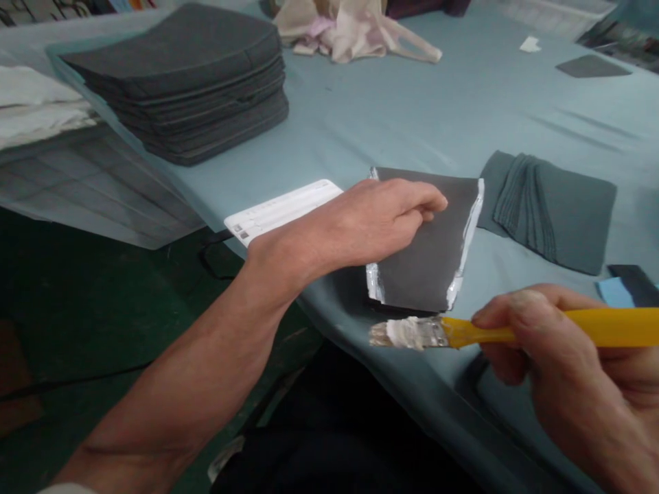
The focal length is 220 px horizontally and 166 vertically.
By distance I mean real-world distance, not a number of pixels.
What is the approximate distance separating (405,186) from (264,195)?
219 millimetres

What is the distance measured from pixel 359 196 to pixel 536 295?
0.379 feet

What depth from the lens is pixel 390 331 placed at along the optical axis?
0.152m

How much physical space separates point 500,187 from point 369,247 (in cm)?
33.8

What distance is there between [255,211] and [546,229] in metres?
0.377

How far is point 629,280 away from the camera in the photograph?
250 millimetres

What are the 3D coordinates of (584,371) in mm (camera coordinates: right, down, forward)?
(100, 64, 76)

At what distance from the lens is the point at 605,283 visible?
0.804ft

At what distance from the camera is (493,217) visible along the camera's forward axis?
0.294m

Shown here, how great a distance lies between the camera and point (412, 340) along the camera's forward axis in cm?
14.0

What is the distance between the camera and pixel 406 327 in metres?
0.145

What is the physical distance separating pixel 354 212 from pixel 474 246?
0.731 ft

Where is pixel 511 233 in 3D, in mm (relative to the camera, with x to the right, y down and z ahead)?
(247, -24, 276)

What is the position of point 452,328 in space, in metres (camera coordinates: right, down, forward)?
(0.074, 0.066, 0.125)

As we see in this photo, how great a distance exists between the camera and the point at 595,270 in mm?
256

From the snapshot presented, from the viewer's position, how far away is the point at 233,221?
0.251 metres

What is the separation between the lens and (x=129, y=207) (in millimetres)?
812
